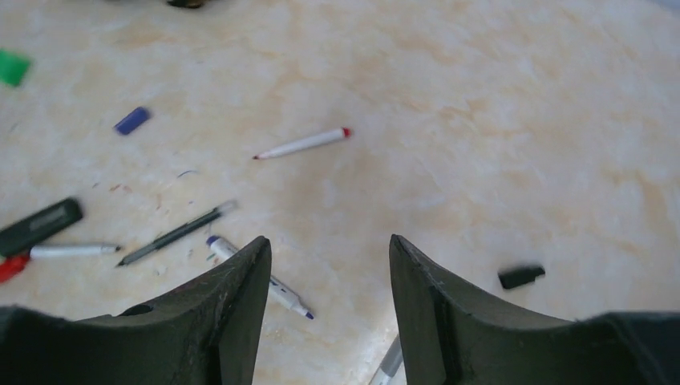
What is the depth gap between the gripper fingertips and the white pen at column 333, row 135, along the approach direction only? -> Approx. 15.6cm
Left or right of the gripper: the green cap at column 15, row 63? -> Left
